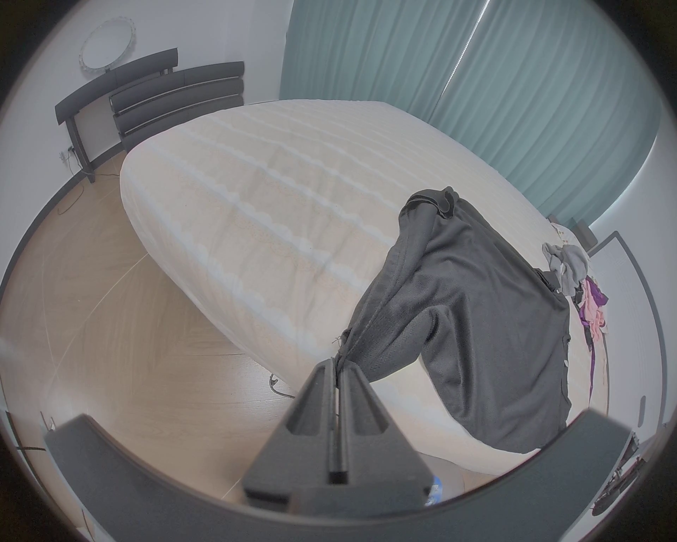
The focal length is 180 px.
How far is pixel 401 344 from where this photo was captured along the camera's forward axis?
0.14 meters

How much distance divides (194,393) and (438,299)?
628 millimetres

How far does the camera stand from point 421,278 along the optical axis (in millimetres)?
184

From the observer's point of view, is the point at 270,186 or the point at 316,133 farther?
the point at 316,133

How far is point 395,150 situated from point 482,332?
44.2 centimetres

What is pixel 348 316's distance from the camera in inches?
6.45

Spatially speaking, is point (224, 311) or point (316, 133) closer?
point (224, 311)

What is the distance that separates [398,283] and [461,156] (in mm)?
867

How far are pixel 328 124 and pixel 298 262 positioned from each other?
0.43m

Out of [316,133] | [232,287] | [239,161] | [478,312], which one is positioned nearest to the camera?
[232,287]

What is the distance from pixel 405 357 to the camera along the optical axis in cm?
14.1

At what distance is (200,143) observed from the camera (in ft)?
0.81

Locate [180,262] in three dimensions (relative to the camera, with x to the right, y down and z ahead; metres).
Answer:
(-0.184, -0.010, 0.172)

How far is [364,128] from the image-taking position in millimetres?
445

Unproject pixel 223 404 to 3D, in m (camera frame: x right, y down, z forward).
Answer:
(-0.315, 0.369, 0.382)

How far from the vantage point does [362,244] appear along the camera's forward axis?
209 mm

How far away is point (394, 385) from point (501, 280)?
26.0 cm

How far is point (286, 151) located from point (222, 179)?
0.13 m

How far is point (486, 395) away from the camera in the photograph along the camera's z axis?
0.466 feet

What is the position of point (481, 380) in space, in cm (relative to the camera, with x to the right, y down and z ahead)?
(15.9, 12.1, 14.9)

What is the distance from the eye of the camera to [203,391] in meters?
0.38

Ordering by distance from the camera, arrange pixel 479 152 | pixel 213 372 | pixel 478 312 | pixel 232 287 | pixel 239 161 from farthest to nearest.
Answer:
pixel 479 152, pixel 213 372, pixel 239 161, pixel 478 312, pixel 232 287

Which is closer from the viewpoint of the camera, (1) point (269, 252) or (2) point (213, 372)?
(1) point (269, 252)
